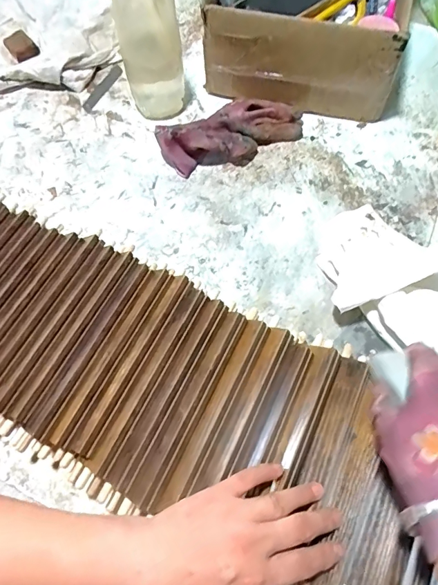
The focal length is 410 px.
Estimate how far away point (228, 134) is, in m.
0.501
